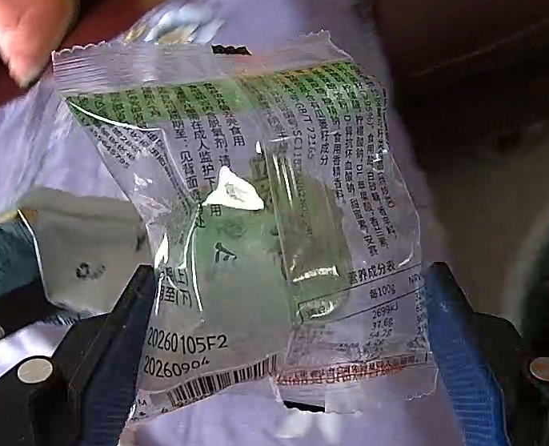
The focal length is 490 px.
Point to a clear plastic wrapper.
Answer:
[252,210]

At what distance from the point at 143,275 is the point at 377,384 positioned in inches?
2.55

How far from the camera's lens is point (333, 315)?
11.8 centimetres

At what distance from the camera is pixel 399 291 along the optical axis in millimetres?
119

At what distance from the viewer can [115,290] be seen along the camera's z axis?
0.178 m

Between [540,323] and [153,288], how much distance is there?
12.62 inches

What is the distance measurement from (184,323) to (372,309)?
0.045 meters

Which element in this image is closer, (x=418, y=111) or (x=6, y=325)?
(x=6, y=325)

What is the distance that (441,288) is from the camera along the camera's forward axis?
0.340 ft

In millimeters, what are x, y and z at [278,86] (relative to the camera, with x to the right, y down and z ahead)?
(1, -32, 112)

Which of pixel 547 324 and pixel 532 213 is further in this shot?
pixel 532 213

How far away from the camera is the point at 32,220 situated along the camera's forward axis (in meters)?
0.181

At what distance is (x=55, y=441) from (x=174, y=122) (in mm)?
69

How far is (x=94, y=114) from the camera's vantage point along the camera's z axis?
102mm

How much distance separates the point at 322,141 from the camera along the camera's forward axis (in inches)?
4.44

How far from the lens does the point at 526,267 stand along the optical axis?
0.293 meters

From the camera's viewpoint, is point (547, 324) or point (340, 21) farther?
point (340, 21)

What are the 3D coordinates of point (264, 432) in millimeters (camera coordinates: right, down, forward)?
(-6, 120, 262)
